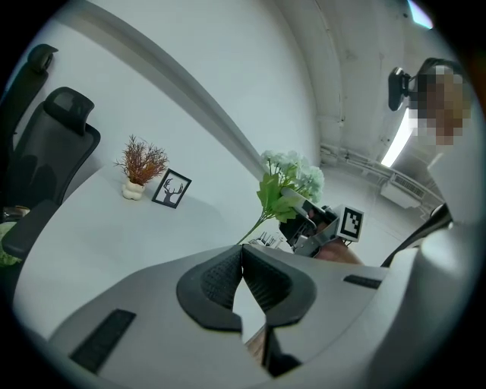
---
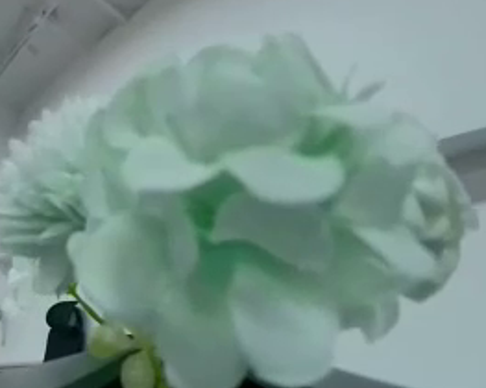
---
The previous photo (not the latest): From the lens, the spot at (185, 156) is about 81.9 centimetres away.
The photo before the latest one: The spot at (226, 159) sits 107.9 centimetres from the camera.
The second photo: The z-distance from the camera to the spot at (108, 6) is 155.4 centimetres.
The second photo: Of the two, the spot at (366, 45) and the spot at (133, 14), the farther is the spot at (133, 14).
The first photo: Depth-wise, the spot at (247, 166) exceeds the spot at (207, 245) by 79.4 centimetres.
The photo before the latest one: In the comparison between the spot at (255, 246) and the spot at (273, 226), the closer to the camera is the spot at (255, 246).
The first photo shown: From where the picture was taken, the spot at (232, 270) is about 8.8 centimetres away.
